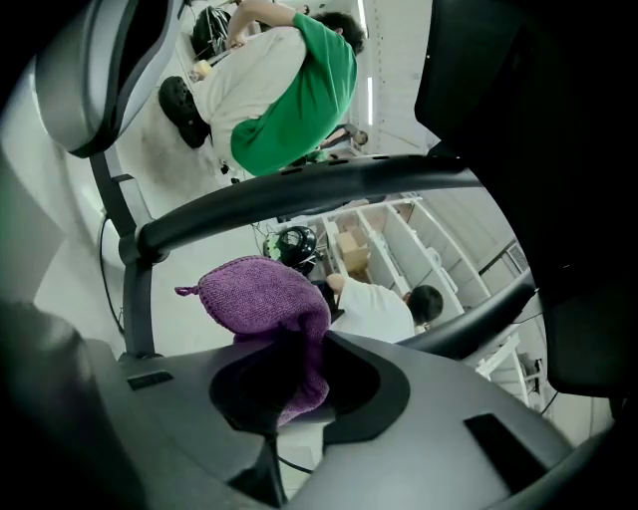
<question>Is the point at [174, 259] nearer the camera than the cloth at [264, 299], or is it the reverse? Reply in plain English.</question>
<answer>The cloth at [264, 299] sits closer.</answer>
<question>Measured from the camera, is the stand at [298, 194] farther than the point at [272, 309]?</question>
<answer>yes</answer>
<question>please estimate depth for the point at [360, 174]
Roughly is fine. Reply in plain English.</question>
<answer>Maybe 140 millimeters.</answer>
<question>How far back from the lens is the point at [304, 202]? Roughly is fine. Reply in plain English.</question>
<answer>I'd estimate 151 millimeters.</answer>
